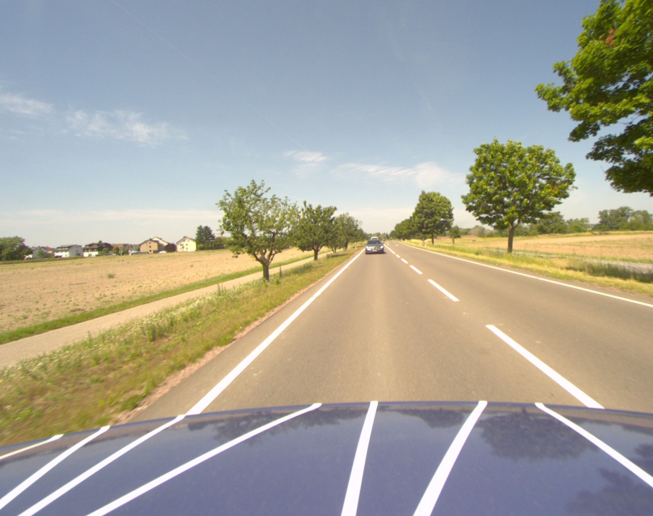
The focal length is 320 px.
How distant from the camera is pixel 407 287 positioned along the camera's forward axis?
34.2ft

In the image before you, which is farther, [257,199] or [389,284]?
[257,199]

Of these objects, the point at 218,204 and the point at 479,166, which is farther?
the point at 479,166

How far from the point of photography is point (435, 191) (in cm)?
5344

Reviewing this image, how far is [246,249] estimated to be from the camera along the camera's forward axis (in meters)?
18.9

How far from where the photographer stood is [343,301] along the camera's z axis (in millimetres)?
8707

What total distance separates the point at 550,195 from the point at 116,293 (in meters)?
28.1

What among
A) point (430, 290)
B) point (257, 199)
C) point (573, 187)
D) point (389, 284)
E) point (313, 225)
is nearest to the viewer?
point (430, 290)

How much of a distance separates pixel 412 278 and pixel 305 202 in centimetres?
2264

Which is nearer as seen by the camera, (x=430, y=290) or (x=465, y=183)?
(x=430, y=290)

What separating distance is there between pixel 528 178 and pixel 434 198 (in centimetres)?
3269

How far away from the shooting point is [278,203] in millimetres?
18057

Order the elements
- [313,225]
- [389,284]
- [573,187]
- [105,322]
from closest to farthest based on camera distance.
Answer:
[389,284] < [105,322] < [573,187] < [313,225]

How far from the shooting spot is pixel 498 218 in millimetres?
21876

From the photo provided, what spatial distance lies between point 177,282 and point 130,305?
10563mm

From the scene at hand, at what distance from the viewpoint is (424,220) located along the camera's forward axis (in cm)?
5110

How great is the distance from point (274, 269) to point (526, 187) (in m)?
25.0

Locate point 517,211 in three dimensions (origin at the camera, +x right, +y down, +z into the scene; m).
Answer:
(13.71, -3.25, 21.05)

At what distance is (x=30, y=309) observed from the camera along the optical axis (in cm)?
1836

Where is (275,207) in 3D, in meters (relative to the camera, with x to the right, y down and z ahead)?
(-2.58, -2.74, 17.67)

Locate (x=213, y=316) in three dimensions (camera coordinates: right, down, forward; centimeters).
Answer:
(-275, 146, 876)

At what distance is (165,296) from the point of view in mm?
19118

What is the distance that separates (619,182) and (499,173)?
1387 cm
